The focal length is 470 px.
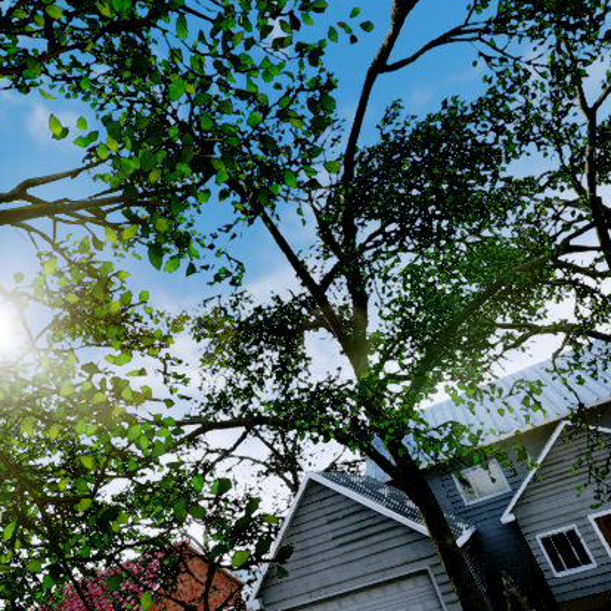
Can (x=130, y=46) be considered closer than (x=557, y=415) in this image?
Yes

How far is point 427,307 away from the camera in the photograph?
39.0 feet

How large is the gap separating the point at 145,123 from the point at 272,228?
6.96 meters

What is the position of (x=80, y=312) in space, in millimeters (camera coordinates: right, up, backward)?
(-7031, -237, -14091)

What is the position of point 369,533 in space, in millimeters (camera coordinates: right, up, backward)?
(1949, -7143, -14466)

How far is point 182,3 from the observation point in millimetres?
3509

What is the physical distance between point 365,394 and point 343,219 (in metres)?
4.79

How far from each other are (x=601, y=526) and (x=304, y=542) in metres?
10.2

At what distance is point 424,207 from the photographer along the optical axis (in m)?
9.57

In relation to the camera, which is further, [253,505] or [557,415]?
[557,415]

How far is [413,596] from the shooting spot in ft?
44.5

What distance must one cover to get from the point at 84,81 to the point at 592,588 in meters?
20.2

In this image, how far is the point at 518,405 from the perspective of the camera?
2268 cm

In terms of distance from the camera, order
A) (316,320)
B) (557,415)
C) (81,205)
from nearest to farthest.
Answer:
(81,205) < (316,320) < (557,415)

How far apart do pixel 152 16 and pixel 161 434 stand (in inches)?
135

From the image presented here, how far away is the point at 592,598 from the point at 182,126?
19888 millimetres

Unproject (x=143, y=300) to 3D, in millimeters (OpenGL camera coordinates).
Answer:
(-1508, 36, -4259)

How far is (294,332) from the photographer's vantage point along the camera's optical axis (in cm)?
1290

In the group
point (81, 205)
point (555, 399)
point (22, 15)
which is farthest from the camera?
point (555, 399)

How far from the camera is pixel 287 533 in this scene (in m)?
15.4

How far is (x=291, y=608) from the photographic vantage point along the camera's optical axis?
1460 centimetres

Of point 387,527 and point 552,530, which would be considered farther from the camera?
point 552,530

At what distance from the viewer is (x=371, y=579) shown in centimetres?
1399
